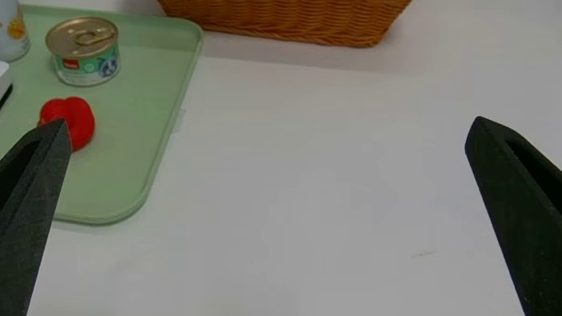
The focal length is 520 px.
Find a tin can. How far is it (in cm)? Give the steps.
Position in the image: (80, 40)
Edges: (51, 54), (118, 49)
Size in the image = √((118 − 51)² + (54 − 49)²) = 67 px
True size ≈ 5.8 cm
Depth = focal length × true size / size in the image = 520 × 5.8 / 67 = 45.0 cm
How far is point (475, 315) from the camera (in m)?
0.32
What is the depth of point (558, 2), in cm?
59.2
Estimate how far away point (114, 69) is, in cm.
47.7
